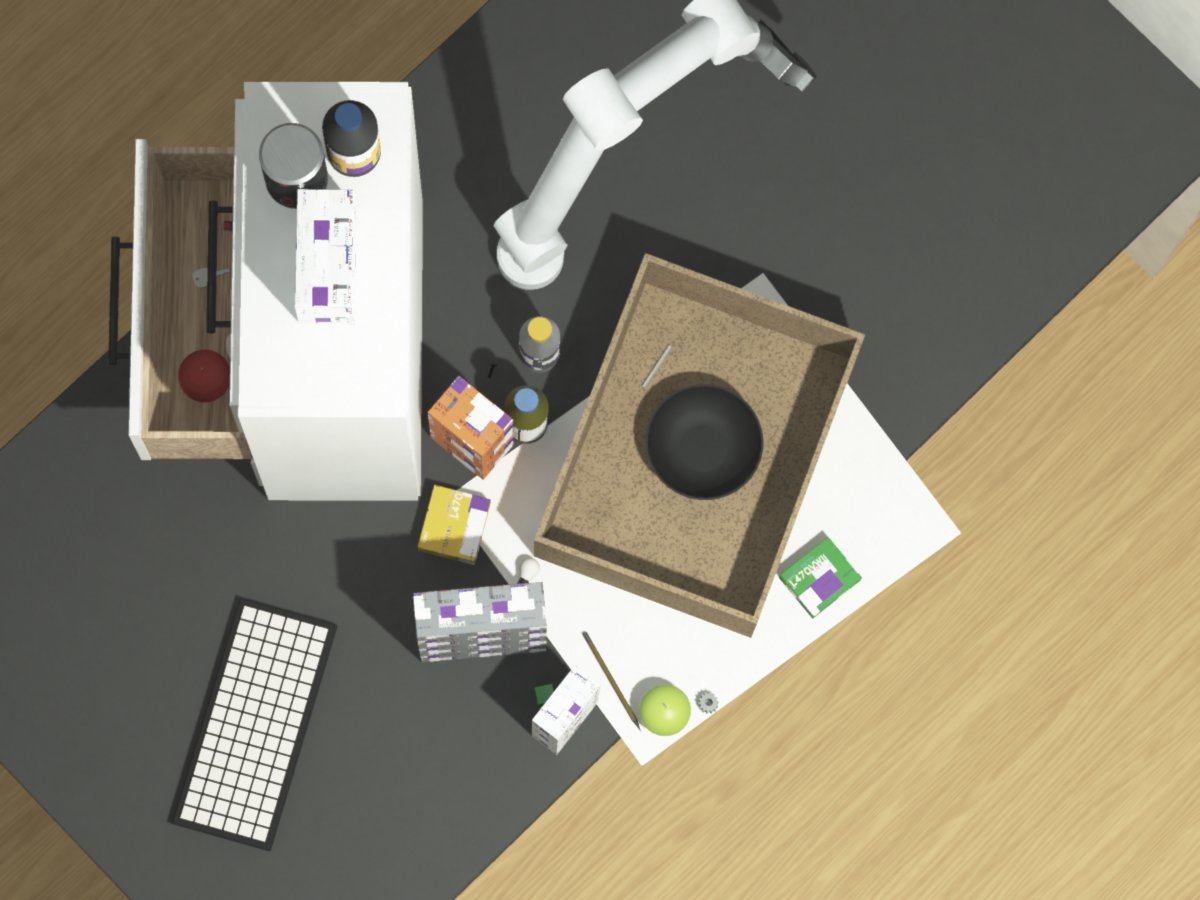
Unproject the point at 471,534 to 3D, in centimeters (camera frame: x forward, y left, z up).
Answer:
(468.8, 16.5, -10.9)

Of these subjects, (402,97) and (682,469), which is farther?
(682,469)

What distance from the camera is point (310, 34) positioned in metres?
5.644

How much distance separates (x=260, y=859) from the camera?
4626mm

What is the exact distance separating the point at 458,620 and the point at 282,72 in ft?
4.700

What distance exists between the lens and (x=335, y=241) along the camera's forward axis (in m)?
4.174

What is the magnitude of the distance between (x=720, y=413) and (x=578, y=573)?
279 mm

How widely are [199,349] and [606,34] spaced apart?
2.376ft

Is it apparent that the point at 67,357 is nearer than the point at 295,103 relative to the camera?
No

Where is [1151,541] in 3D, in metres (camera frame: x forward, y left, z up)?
(5.509, -0.833, -0.138)

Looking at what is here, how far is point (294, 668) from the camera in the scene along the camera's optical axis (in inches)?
183.45

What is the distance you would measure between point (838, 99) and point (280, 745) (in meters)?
1.129

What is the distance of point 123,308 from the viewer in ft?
18.208

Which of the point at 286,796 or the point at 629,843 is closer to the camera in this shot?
the point at 286,796

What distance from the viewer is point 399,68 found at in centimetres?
563.6

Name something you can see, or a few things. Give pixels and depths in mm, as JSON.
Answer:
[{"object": "bottle", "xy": [539, 344], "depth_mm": 4652}]

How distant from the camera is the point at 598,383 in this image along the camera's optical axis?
463.7 cm

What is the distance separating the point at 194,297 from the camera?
4.587 m
